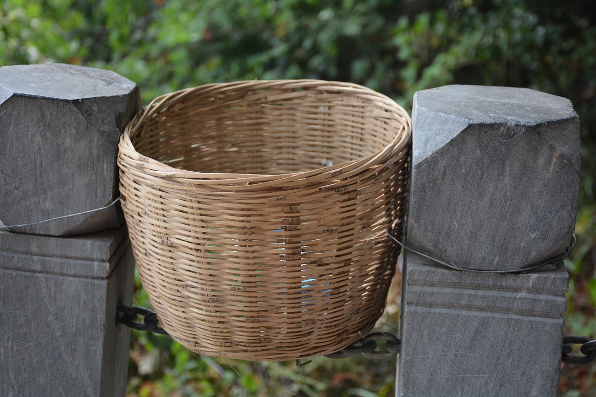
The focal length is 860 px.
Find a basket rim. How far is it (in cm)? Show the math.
Position in the image: (263, 179)
Endpoints: (120, 144), (411, 129)
Apparent size = √((411 - 120)² + (144 - 129)²) = 291 px
True size ≈ 29.0 cm
Depth = focal length × true size / apparent size = 860 × 29.0 / 291 = 85.7 cm
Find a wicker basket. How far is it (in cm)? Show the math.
Position in the image: (266, 213)
Endpoints: (153, 306), (395, 104)
Apparent size = √((395 - 153)² + (306 - 104)²) = 315 px
True size ≈ 31.8 cm
Depth = focal length × true size / apparent size = 860 × 31.8 / 315 = 86.8 cm
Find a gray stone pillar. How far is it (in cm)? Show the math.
Position in the image: (487, 228)
Endpoints: (473, 395), (502, 87)
Apparent size = √((502 - 473)² + (395 - 87)²) = 309 px
True size ≈ 30.1 cm
Depth = focal length × true size / apparent size = 860 × 30.1 / 309 = 83.8 cm
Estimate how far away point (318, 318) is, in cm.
87.0
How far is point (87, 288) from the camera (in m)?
0.935
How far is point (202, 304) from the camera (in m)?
0.859
